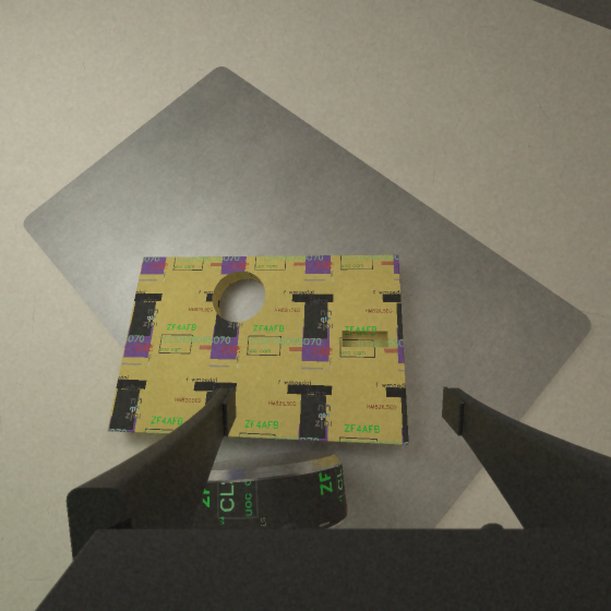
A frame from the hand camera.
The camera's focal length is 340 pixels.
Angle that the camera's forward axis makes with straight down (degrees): 19 deg
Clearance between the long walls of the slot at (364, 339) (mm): 12 mm
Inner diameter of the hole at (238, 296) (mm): 42 mm
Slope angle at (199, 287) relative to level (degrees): 0 deg
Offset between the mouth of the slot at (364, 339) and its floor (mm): 8 mm
